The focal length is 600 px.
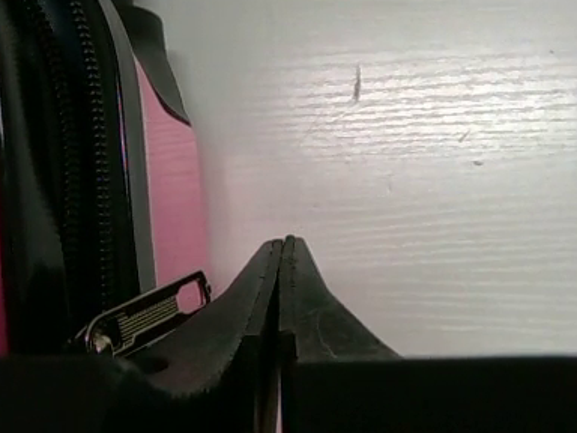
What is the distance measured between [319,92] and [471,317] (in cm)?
10.7

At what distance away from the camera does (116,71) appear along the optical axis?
145 mm

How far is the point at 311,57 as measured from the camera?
0.239m

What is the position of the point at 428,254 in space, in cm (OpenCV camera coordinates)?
(5.5, 1.5, 23.4)

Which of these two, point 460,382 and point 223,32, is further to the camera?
point 223,32

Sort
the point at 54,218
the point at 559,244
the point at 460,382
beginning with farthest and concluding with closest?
the point at 559,244 → the point at 54,218 → the point at 460,382

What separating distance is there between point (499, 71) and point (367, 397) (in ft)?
0.742

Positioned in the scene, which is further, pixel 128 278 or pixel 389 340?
pixel 389 340

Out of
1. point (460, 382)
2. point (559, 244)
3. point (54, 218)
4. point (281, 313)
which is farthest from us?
point (559, 244)

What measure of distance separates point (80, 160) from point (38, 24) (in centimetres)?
3.5

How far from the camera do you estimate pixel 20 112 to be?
0.432 feet

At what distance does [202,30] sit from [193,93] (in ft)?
0.088

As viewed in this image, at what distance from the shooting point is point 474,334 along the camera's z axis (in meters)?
0.232

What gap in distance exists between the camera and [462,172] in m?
0.233

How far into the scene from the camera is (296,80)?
0.786ft

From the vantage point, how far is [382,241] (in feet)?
0.773

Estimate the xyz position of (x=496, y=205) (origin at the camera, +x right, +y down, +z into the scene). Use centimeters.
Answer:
(8.2, -0.5, 23.2)

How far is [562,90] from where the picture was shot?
0.231 metres

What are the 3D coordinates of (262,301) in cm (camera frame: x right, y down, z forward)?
(-0.4, 1.4, 10.3)

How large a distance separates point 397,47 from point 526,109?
0.188 feet

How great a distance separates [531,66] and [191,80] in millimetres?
138

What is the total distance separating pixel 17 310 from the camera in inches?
4.88
